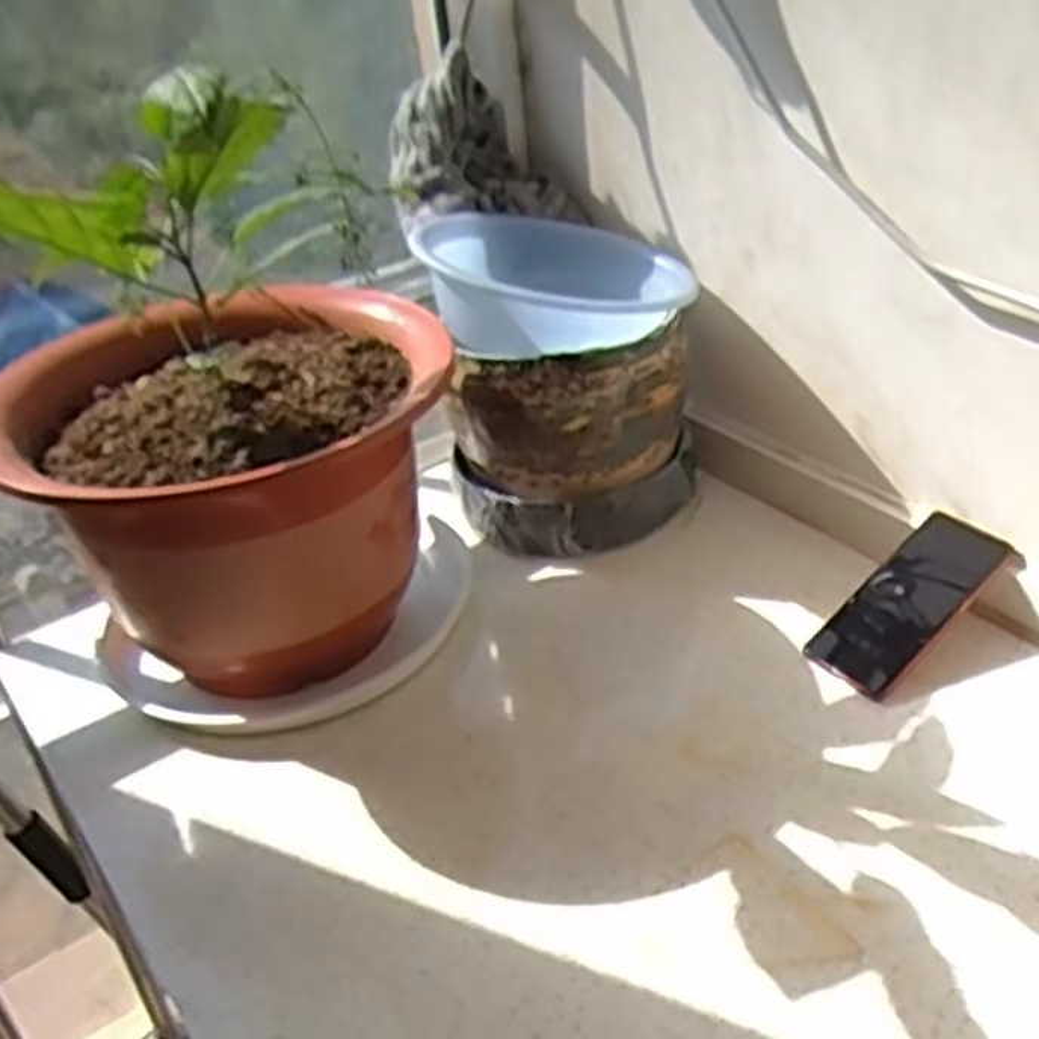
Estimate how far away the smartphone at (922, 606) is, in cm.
82.2
